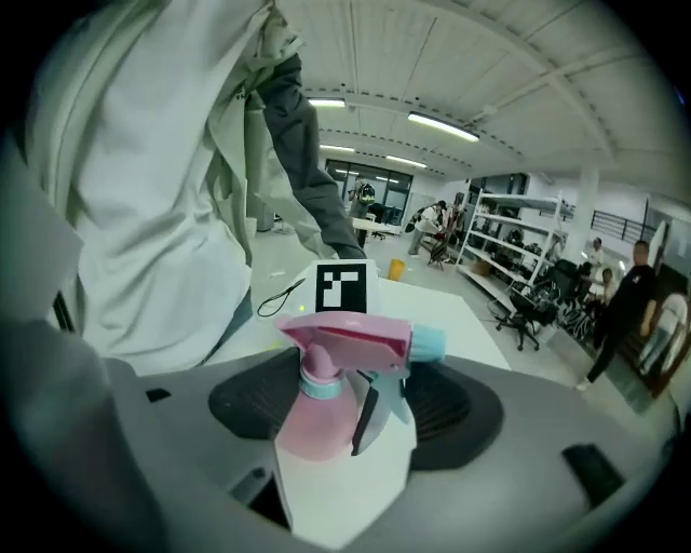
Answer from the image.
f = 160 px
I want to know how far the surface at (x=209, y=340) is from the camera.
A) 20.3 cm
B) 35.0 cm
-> A
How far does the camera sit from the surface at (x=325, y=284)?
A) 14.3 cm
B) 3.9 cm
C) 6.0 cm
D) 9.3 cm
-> A
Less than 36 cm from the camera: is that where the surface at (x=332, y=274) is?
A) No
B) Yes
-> B
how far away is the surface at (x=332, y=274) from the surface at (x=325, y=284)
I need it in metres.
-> 0.011 m
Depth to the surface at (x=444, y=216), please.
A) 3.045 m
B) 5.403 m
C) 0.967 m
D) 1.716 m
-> A
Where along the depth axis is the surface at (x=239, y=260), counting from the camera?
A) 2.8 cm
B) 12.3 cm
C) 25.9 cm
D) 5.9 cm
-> C
